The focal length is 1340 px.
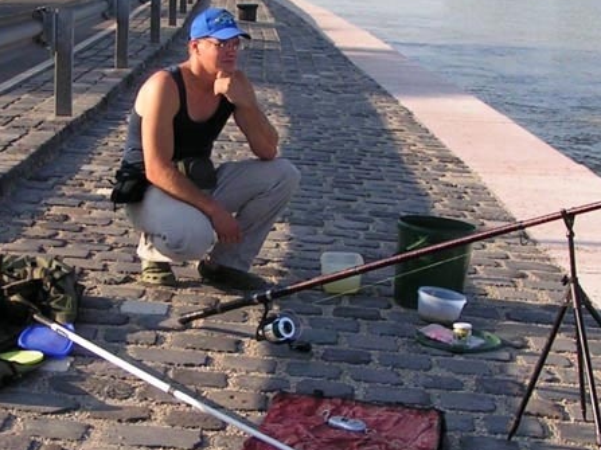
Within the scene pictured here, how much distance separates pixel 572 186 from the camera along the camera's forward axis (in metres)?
10.00

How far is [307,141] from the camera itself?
456 inches

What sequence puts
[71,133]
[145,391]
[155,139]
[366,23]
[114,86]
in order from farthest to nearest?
[366,23], [114,86], [71,133], [155,139], [145,391]

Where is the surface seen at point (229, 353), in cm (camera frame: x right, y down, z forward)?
(-29, 52, 540)

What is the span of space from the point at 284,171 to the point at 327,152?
4.68 m

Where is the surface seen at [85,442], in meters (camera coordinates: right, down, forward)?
(-0.71, 0.71, 4.35)

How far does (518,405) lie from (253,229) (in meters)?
1.83

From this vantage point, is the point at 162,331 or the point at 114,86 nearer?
the point at 162,331

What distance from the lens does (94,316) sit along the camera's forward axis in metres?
5.72

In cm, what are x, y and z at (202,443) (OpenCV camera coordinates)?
(-33, 73, 442)

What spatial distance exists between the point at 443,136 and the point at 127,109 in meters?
2.99

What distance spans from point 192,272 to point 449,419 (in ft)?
6.89

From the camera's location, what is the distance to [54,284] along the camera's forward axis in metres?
5.51

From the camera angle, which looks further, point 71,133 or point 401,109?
point 401,109

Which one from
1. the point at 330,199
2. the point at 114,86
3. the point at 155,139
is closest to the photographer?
the point at 155,139

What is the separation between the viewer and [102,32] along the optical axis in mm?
20140

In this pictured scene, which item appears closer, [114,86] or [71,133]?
[71,133]

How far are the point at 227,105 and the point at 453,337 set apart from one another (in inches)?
61.1

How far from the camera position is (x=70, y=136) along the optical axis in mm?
10535

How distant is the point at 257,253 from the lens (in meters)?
6.62

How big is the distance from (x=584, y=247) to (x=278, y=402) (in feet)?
11.6

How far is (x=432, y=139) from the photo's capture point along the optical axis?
1232 cm

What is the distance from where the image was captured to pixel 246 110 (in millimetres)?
6218
